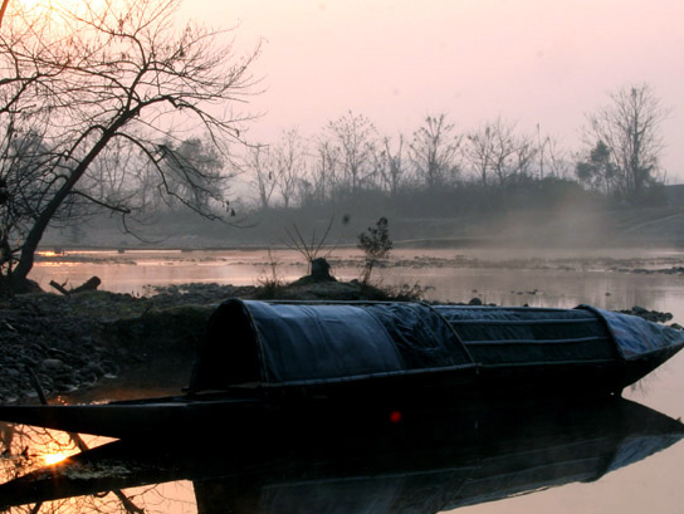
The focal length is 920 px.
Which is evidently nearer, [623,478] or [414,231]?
[623,478]

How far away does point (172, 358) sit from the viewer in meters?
12.7

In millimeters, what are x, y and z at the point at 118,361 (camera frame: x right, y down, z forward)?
(-2984, 1395, 12136)

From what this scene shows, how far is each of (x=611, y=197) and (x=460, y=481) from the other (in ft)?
186

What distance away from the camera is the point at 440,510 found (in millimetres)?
6717

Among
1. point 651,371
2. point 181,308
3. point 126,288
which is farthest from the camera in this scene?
point 126,288

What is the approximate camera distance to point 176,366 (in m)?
12.4

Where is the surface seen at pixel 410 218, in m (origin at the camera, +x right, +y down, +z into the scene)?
(4.42, -2.52, 60.04)

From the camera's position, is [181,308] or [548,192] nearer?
[181,308]

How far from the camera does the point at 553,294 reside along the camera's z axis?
22.1m

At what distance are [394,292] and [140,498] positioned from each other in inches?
409

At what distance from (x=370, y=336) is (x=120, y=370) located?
181 inches

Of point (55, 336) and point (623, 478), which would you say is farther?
point (55, 336)

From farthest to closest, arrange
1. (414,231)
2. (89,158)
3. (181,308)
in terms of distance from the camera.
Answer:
(414,231) → (89,158) → (181,308)

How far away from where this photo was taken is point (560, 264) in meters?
34.0

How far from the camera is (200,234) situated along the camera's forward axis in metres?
60.0

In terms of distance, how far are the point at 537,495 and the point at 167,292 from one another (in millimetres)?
15219

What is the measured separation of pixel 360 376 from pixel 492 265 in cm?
2660

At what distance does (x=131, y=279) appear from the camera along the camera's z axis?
90.6 ft

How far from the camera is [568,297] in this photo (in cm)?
2142

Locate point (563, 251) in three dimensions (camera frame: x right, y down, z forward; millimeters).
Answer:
(10100, -217, 42592)

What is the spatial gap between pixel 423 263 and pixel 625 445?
27.5m

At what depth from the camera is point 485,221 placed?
188 ft
